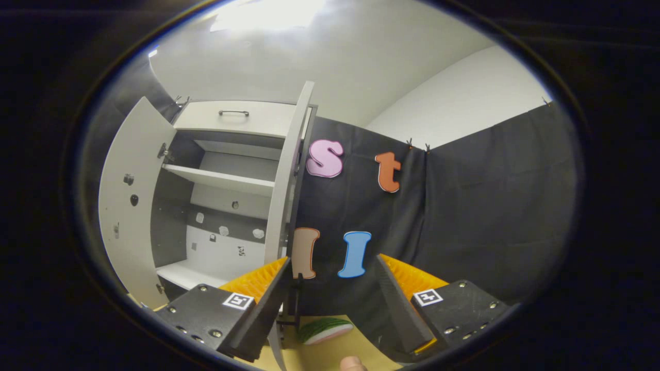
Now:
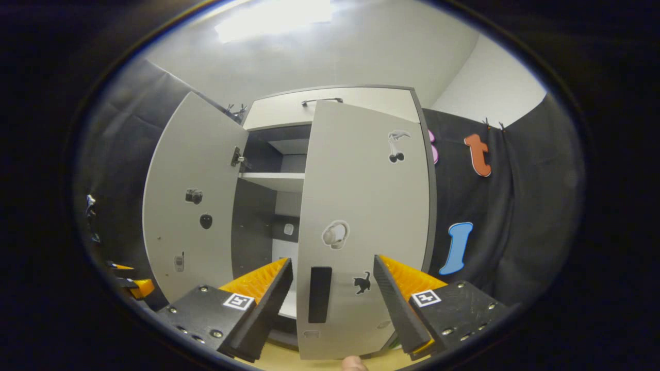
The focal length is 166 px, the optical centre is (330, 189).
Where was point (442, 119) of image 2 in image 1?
[358, 136]
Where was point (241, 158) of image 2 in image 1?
[166, 152]
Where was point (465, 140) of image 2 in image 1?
[376, 157]
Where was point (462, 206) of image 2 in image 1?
[360, 217]
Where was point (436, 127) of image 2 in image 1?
[349, 142]
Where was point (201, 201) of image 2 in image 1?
[132, 184]
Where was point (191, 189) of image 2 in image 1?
[128, 173]
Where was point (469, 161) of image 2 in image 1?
[376, 176]
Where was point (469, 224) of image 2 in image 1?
[367, 234]
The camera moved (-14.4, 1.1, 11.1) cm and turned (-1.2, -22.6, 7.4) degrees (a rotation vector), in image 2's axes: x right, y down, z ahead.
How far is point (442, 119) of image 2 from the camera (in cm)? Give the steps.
Match in image 1: (358, 136)
Lens distortion: too large to triangulate
Depth by eye ≈ 66.9 cm
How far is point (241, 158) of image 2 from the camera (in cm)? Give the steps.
Match in image 1: (166, 152)
Lens distortion: too large to triangulate
Depth by eye ≈ 40.4 cm
